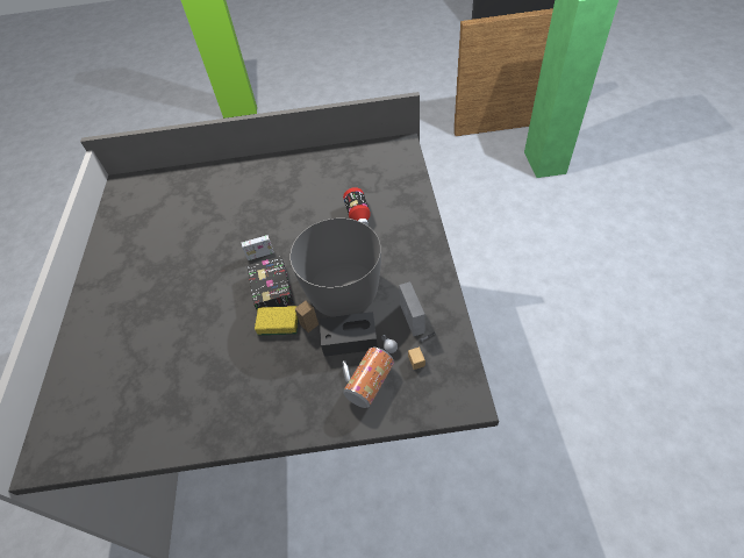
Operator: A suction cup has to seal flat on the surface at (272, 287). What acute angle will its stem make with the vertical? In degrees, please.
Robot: Approx. 0°.
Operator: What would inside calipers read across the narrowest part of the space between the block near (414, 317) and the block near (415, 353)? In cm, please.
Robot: Approx. 4.7 cm.
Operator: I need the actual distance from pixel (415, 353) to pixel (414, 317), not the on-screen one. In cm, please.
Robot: Approx. 8.2 cm.
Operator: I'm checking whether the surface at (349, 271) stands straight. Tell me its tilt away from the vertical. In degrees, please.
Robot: Approx. 90°.
